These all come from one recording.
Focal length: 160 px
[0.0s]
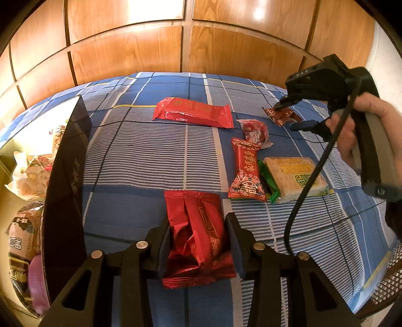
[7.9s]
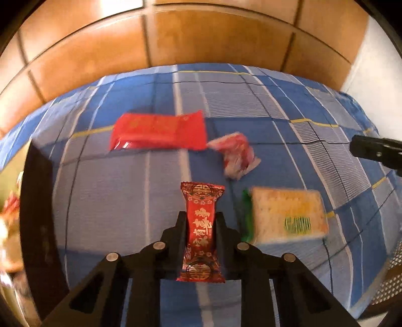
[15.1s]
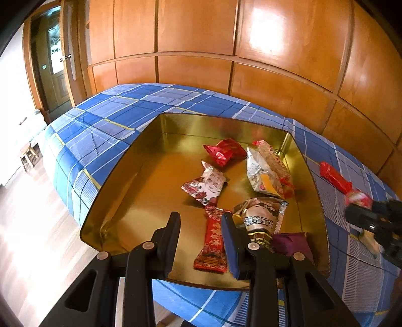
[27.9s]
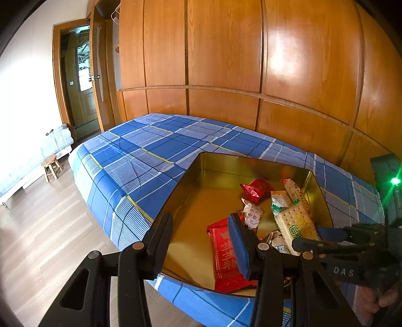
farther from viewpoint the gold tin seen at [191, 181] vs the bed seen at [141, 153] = The bed.
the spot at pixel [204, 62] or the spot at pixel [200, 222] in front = The spot at pixel [200, 222].
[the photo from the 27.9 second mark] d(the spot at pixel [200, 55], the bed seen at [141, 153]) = 541 millimeters.
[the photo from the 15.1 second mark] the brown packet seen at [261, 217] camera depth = 164 millimeters.
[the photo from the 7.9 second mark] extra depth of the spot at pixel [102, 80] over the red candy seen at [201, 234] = 151 millimeters.
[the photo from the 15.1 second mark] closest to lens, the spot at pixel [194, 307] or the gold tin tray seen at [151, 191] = The spot at pixel [194, 307].
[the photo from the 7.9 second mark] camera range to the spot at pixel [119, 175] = 145 millimeters.
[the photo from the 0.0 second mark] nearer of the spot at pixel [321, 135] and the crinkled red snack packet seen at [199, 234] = The crinkled red snack packet seen at [199, 234].
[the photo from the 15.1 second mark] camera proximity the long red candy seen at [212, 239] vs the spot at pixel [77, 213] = The long red candy seen at [212, 239].
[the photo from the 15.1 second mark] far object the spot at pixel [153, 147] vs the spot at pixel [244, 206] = The spot at pixel [153, 147].
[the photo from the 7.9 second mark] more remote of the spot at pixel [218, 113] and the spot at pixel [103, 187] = The spot at pixel [218, 113].
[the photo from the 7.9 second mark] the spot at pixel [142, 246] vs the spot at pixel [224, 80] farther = The spot at pixel [224, 80].
